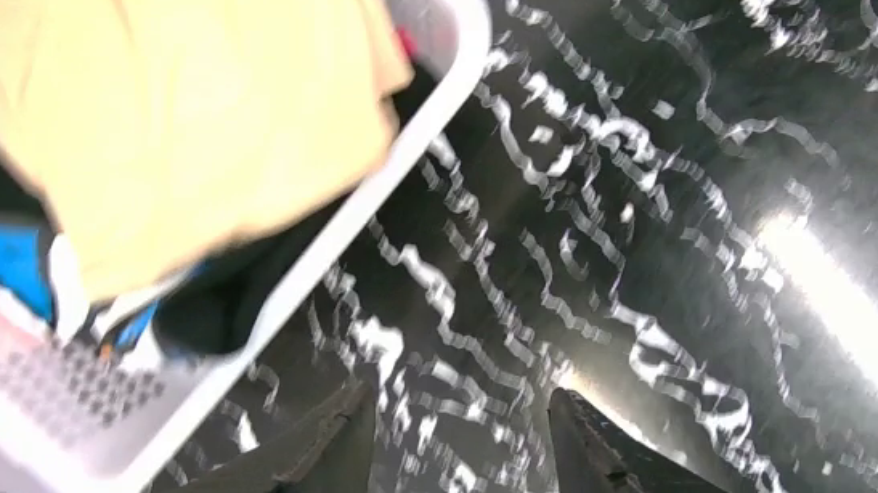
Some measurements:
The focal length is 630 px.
- For alignment with the basket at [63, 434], would you move the gripper left or right?
- From what I can see, left.
- If I'm looking through this camera, how far away is the basket?
- It's roughly 14 in from the lens.
